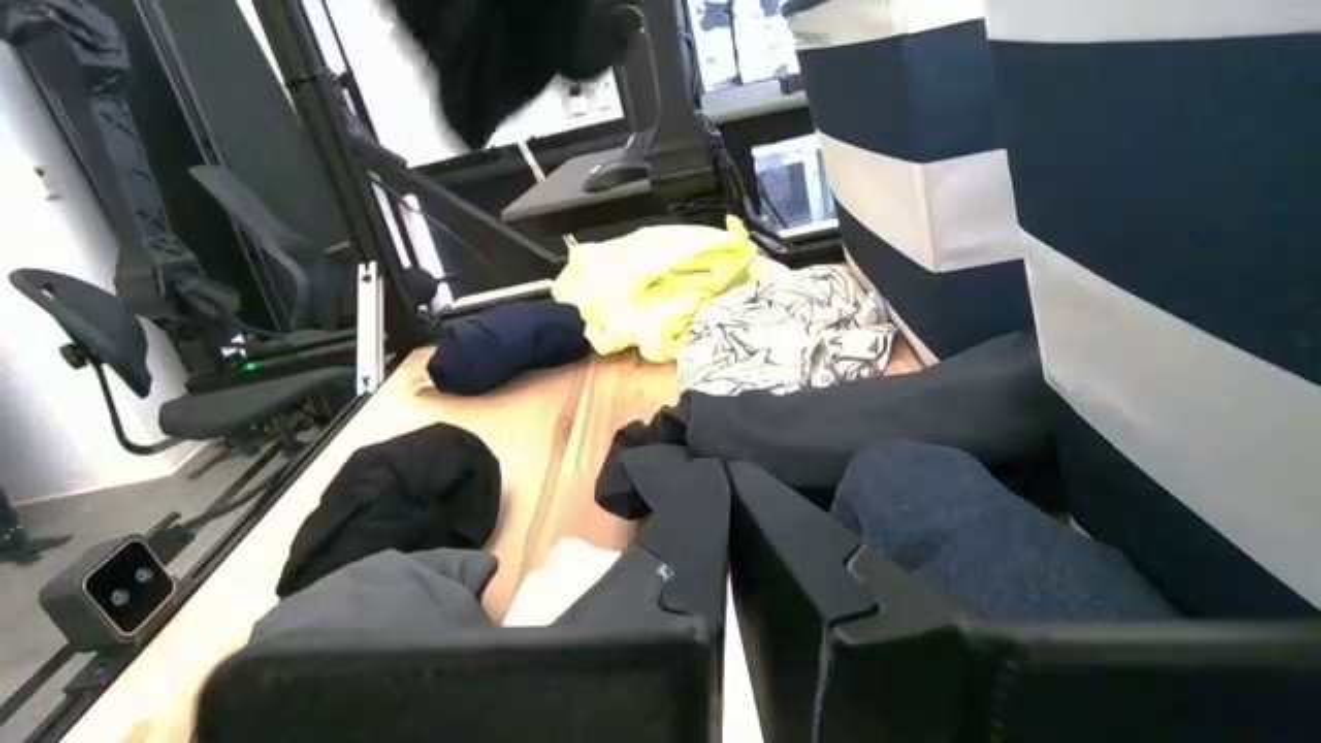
Quick one: in the image, is the navy cloth at (x=521, y=337) down or up from the grey garment at (x=397, y=595)? up
Is the width of the navy cloth at (x=521, y=337) larger than 1 inch? Answer yes or no. Yes
With respect to the navy cloth at (x=521, y=337), where is the grey garment at (x=397, y=595) in depth from the camera: farther or closer? closer
